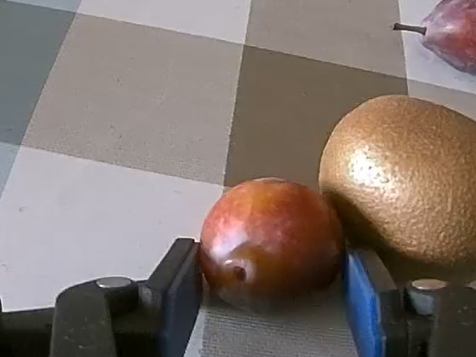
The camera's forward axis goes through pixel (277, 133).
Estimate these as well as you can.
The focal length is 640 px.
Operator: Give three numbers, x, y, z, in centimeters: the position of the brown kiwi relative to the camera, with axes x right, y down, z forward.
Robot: 3.6, 2.0, 15.5
